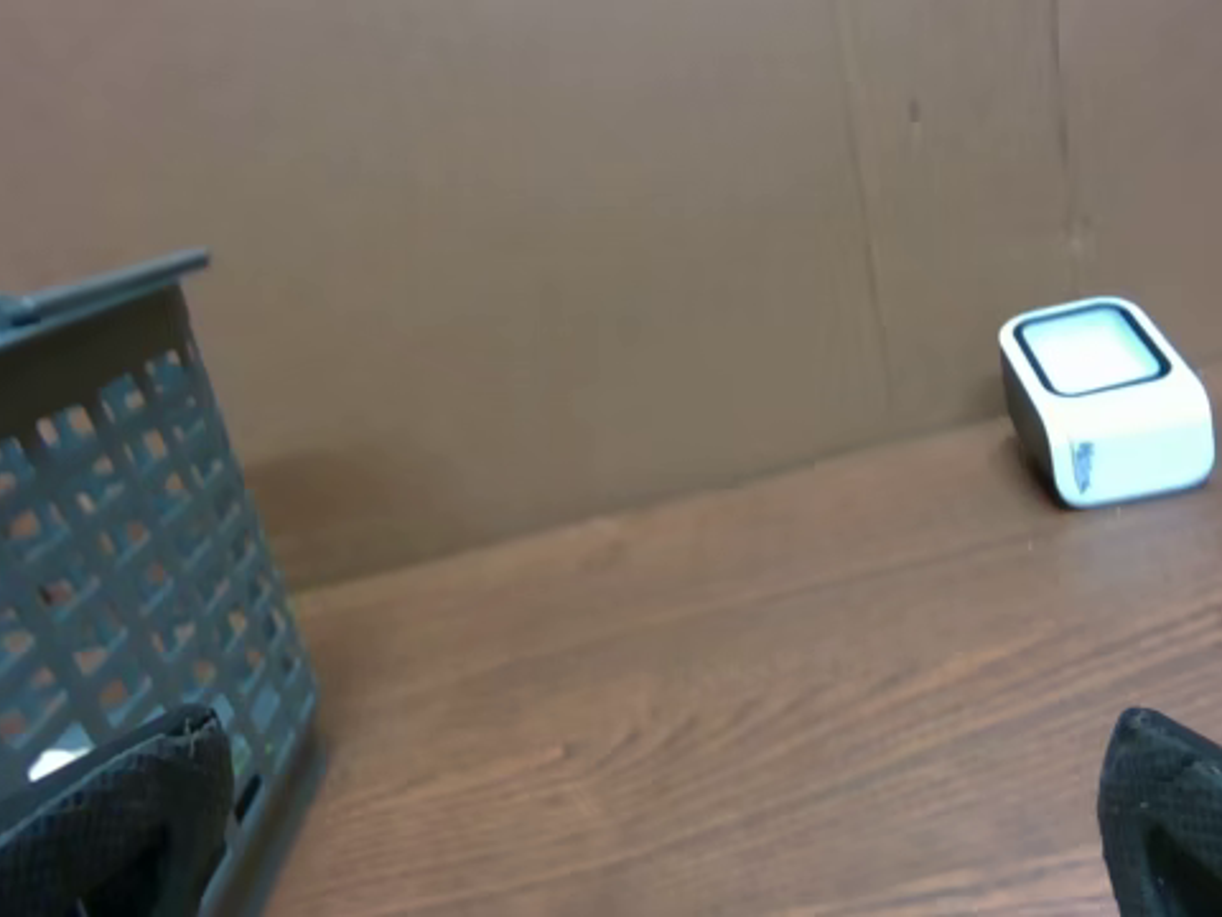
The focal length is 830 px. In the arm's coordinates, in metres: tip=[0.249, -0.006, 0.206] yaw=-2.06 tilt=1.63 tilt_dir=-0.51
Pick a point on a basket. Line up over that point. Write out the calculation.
Basket: at (59, 587)
Going straight down, the gripper lands: below the picture
Offset right in the picture ~ -0.221 m
Offset up in the picture ~ 0.172 m
Picture right, in the arm's axes = (cos(yaw), sin(yaw)) = (cos(-2.06), sin(-2.06)) = (-0.470, -0.883)
Picture up, in the arm's axes = (-sin(yaw), cos(yaw)) = (0.883, -0.470)
Move = offset right * picture right + offset up * picture up = -0.221 * (-0.470, -0.883) + 0.172 * (0.883, -0.470) = (0.256, 0.114) m
New position = tip + move = (0.249, -0.006) + (0.256, 0.114) = (0.505, 0.108) m
Distance to move = sqrt(0.256**2 + 0.114**2) = 0.280 m
Already lined up (within 0.02 m)? 0.280 >= 0.02, so no
